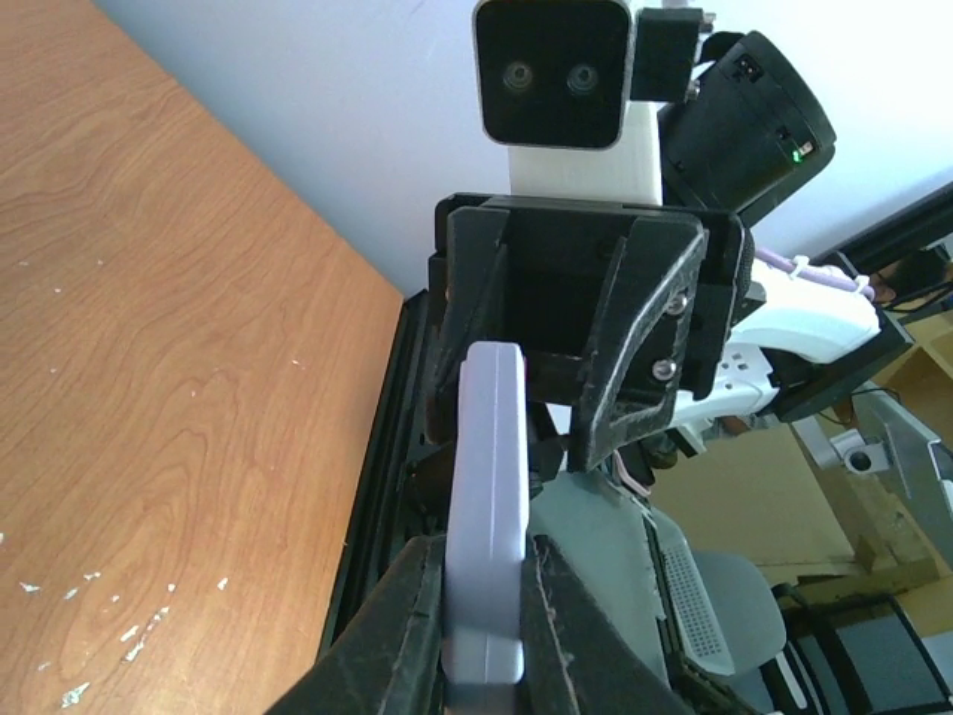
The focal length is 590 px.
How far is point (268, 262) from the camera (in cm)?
54.5
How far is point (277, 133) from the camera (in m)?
0.647
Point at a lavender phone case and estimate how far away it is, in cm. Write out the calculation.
Location: (492, 477)
Endpoints: (448, 527), (526, 529)
Span in pixels = sqrt((526 - 448)^2 + (529 - 527)^2) = 78 px
Physical span ≈ 1.1 cm
Distance from the camera = focal length * physical span / span in pixels = 590 * 1.1 / 78 = 8.3 cm
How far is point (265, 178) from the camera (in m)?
0.613
